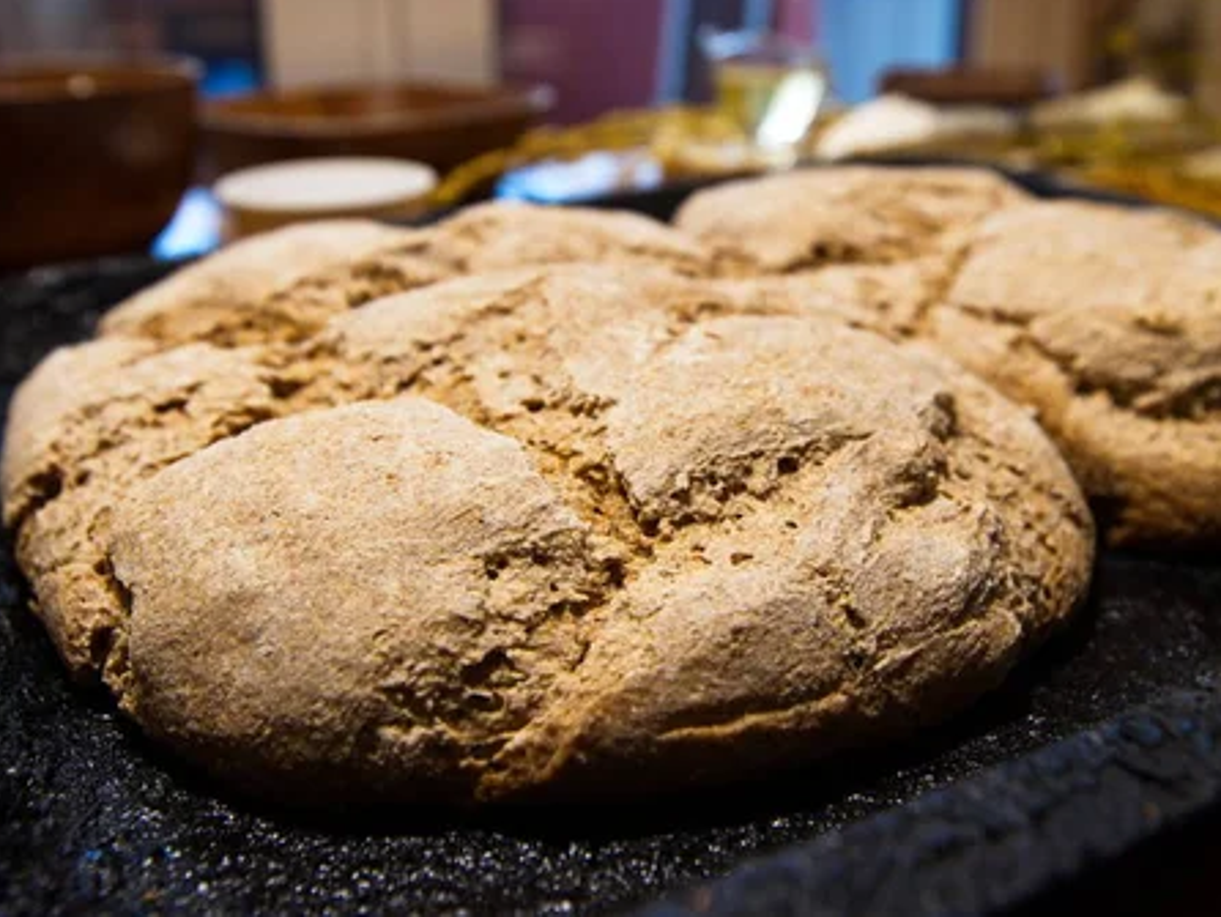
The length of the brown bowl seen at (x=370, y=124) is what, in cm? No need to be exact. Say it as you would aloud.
Nineteen centimetres.
